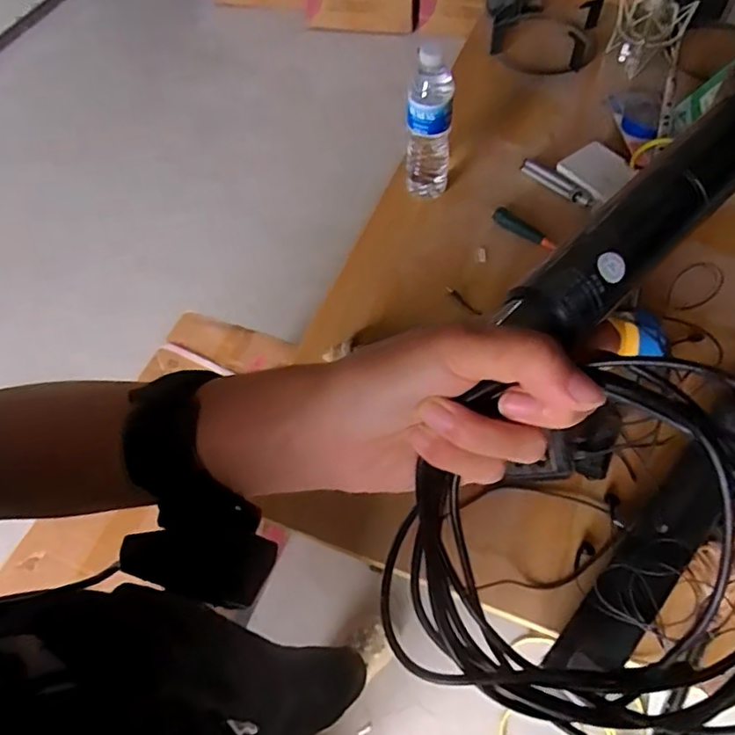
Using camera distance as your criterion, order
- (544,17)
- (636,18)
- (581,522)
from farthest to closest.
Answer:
(544,17), (636,18), (581,522)

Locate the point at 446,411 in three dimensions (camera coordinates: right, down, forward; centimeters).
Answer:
(2.8, 1.5, 20.7)

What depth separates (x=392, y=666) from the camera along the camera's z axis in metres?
1.19

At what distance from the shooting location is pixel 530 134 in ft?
3.38

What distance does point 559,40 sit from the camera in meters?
1.04

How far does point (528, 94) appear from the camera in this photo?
3.486 feet

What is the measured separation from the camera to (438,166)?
85.0 cm

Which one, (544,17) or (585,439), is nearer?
(585,439)

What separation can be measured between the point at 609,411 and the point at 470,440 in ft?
1.73

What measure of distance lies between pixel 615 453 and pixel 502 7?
2.933ft

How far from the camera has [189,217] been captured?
7.049 feet

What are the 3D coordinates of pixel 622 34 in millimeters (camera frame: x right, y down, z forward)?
(436, -568, 1010)

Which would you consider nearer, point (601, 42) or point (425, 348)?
point (425, 348)

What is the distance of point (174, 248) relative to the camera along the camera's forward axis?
2.25 metres

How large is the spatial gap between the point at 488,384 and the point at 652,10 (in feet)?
3.43

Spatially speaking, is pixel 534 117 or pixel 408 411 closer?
pixel 408 411

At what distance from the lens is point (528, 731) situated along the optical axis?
3.791ft

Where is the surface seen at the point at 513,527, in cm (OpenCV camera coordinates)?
(15.9, 17.5, 64.6)

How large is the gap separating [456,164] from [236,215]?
1340 millimetres

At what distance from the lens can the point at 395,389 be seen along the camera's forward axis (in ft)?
0.68

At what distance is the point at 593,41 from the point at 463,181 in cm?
40.7

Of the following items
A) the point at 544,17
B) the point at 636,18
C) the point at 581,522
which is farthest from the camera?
the point at 544,17

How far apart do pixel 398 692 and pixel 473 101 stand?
3.762 feet
